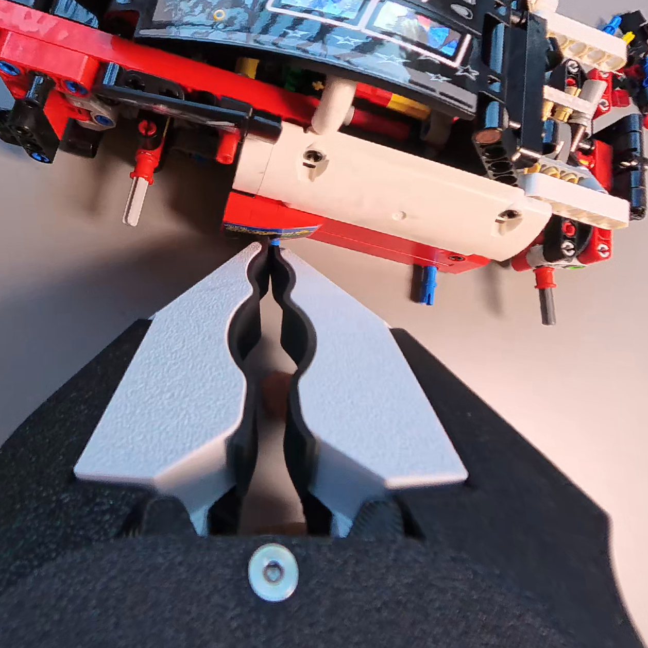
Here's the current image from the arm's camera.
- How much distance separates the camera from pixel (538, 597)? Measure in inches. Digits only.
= 2.3
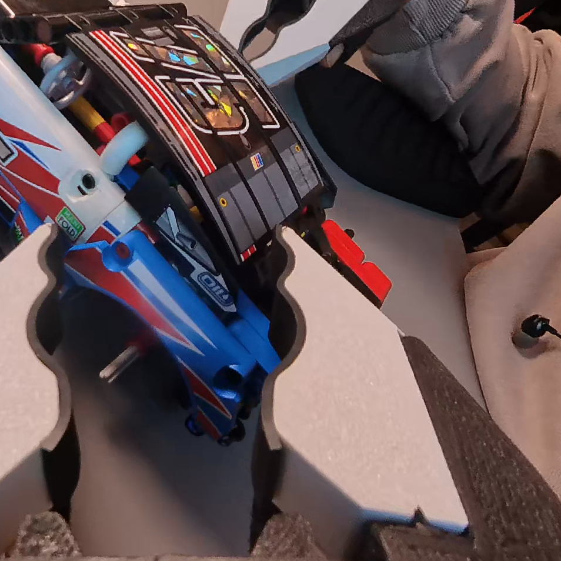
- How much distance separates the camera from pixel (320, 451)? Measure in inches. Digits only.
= 2.9
